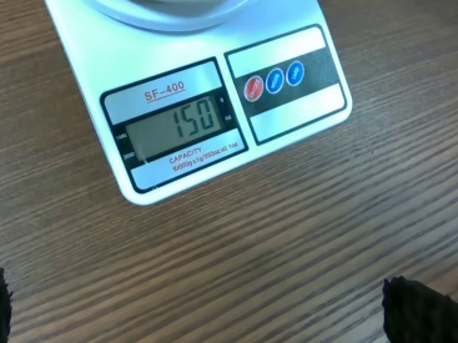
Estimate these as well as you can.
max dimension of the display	50 mm
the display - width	20 mm
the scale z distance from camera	224 mm
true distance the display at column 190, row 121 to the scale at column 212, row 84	25 mm
